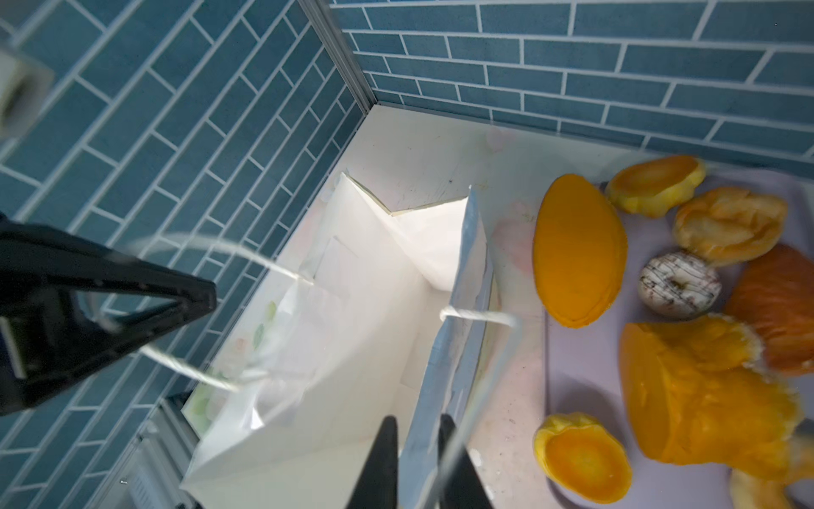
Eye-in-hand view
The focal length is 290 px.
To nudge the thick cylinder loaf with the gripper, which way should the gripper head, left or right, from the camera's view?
right

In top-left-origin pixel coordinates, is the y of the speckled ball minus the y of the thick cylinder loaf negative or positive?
negative

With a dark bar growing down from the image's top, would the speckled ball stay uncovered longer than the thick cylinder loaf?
no

